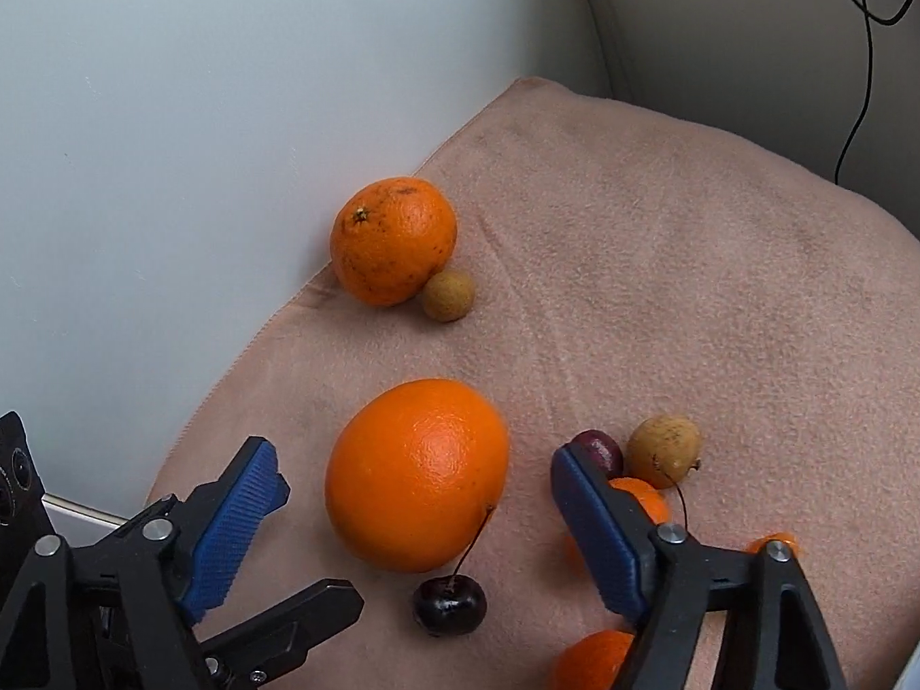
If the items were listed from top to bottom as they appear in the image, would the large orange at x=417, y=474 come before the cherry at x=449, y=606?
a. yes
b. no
a
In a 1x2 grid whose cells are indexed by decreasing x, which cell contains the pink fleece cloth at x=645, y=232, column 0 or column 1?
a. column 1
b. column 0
b
